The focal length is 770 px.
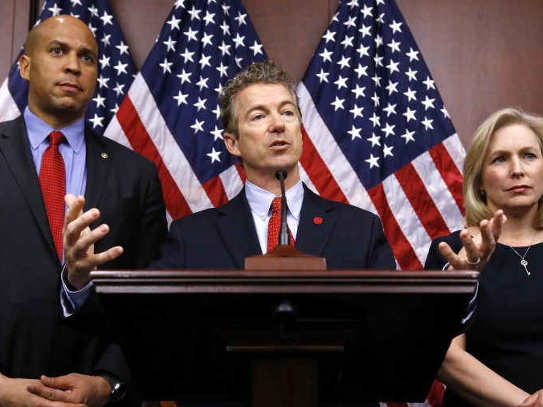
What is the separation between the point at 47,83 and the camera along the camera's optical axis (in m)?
2.76

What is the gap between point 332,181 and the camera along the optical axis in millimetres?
3303

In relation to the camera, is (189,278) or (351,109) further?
(351,109)

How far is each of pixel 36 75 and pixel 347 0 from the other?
145 centimetres

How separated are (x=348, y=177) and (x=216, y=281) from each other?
204cm

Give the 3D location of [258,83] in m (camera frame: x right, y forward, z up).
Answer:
(-0.05, 2.74, 0.43)

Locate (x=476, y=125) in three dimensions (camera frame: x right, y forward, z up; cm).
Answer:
(93, 347, 35)

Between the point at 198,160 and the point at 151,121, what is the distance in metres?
0.26

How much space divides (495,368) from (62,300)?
1.38 metres

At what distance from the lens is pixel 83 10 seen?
3384 millimetres

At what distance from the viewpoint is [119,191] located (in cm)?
265

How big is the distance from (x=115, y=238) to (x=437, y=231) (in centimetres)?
141

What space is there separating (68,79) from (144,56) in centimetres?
82

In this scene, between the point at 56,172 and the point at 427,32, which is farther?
the point at 427,32

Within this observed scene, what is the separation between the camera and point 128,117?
329 cm

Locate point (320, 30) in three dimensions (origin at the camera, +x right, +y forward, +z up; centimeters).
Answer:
(23, 356, 81)

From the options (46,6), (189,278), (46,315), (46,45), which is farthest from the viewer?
(46,6)

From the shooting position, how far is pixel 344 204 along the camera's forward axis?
2.57 meters

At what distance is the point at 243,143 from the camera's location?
269cm

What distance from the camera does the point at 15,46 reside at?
346 cm

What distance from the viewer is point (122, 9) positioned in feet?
11.7

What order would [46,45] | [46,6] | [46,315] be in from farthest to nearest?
1. [46,6]
2. [46,45]
3. [46,315]
